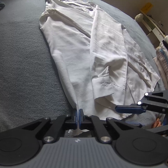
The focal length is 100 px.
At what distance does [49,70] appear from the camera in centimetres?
18.0

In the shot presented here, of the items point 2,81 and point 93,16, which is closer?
point 2,81

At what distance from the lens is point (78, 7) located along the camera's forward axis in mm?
352

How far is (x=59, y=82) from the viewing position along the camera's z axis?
0.591 feet

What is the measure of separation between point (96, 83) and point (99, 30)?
21.6 centimetres

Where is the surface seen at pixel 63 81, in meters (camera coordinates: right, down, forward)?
(-0.037, -0.005, 0.174)

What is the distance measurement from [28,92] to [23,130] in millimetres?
106

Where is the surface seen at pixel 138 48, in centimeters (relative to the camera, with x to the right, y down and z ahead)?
(27.6, -18.4, 40.9)

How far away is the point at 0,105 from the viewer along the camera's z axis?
0.376 feet

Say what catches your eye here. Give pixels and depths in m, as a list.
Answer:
- grey bed (12, 64): 0.149 m
- white shirt (76, 54): 0.216 m

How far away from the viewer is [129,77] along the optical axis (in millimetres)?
269

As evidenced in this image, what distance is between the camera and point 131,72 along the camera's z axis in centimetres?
28.4

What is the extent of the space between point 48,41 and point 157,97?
10.13 inches

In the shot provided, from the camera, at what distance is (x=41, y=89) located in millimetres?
161

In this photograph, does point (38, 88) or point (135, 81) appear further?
point (135, 81)

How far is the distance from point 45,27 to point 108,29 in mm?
249

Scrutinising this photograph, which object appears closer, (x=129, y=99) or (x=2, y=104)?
(x=2, y=104)

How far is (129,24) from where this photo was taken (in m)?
0.572
